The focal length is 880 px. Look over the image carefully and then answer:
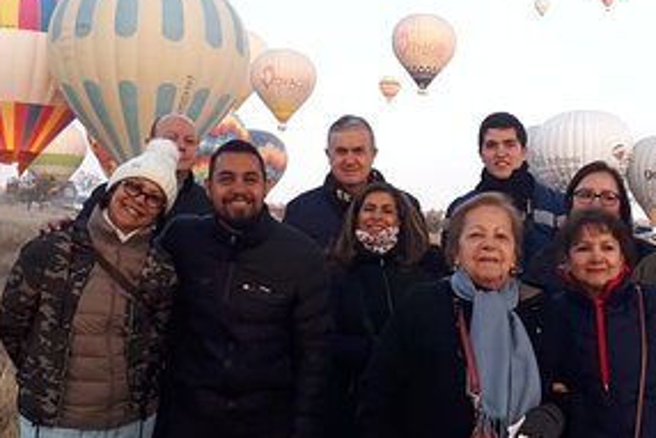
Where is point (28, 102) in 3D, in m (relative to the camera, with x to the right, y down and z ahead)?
(-10.12, -4.09, 32.78)

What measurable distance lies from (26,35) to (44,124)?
3558mm

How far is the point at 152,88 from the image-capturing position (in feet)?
80.9

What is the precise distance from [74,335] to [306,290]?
2.37ft

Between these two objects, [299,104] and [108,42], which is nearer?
[108,42]

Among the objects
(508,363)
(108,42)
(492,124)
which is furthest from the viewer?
(108,42)

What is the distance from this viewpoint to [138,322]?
3.00 m

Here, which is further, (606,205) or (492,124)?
(492,124)

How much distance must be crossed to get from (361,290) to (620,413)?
49.3 inches

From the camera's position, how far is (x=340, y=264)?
11.5 ft

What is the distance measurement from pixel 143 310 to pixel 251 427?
1.72ft

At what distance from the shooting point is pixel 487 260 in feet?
8.06

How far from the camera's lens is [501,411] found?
7.63 feet

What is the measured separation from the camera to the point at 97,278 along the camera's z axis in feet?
9.74

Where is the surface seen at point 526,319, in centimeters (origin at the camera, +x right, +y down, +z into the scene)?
(57, 29, 248)

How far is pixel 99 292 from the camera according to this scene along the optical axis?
2960mm

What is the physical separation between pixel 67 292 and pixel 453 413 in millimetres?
1287

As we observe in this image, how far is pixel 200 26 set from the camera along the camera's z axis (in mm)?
25289

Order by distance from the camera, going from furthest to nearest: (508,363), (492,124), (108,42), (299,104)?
1. (299,104)
2. (108,42)
3. (492,124)
4. (508,363)

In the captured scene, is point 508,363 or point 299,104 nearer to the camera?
point 508,363

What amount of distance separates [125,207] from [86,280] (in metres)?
0.26

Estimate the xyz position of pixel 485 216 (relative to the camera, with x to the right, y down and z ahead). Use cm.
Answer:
(45, -1, 249)

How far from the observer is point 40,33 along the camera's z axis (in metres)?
32.2
